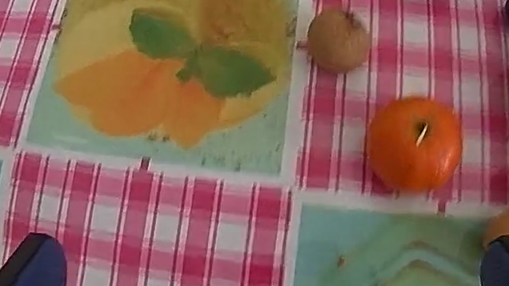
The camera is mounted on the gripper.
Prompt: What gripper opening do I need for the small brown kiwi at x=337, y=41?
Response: About 2.6 cm, judging by the image.

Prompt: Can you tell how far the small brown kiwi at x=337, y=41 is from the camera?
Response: Roughly 19.3 cm.

